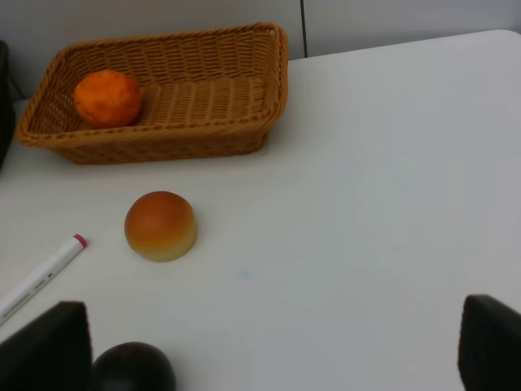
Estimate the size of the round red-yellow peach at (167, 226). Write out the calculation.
Actual span ≈ 6.6 cm
Opposite edges: (124, 226), (197, 226)
Span in the image = 197 - 124 = 73 px
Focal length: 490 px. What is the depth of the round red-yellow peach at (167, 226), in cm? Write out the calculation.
Depth = focal length × actual span / span in the image = 490 × 6.6 / 73 = 44.3 cm
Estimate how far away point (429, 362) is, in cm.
36.6
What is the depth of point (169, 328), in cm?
41.6
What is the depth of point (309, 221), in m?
0.47
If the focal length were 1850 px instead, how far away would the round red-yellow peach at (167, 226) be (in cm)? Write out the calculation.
Depth = focal length × actual span / span in the image = 1850 × 6.6 / 73 = 167.3 cm
